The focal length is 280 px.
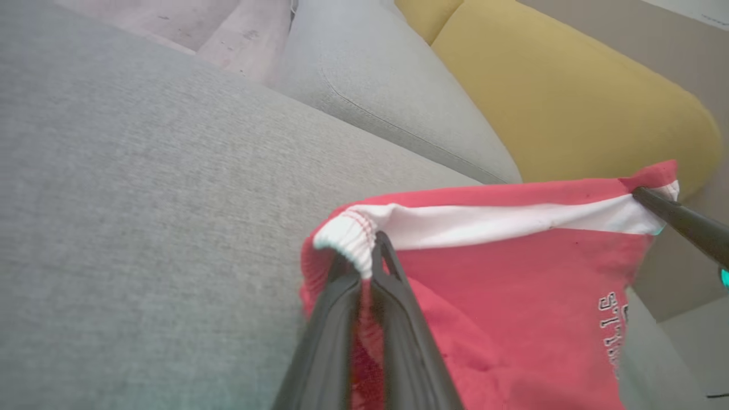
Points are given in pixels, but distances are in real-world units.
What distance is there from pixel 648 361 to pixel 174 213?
1.584 feet

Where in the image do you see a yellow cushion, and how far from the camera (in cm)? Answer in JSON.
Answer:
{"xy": [569, 97], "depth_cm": 67.8}

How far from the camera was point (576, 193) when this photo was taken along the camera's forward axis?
0.193 meters

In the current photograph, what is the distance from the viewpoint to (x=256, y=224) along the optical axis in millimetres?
136

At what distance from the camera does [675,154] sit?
0.521m

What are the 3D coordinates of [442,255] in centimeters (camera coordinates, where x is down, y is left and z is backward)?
(1.9, -4.0, -14.4)

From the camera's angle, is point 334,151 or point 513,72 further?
point 513,72

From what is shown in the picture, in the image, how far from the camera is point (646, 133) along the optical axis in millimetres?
532

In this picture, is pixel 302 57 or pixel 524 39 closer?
pixel 302 57

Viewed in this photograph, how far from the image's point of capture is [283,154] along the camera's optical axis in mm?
183

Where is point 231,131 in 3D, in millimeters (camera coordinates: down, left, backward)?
(-55, 84, -173)

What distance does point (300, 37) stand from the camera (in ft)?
2.102

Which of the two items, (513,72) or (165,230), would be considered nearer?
(165,230)

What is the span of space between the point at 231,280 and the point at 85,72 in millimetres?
147

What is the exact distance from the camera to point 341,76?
0.453 m

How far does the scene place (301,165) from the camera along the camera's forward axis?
18.5cm

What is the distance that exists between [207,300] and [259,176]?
7.8cm

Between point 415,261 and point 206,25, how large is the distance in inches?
51.47
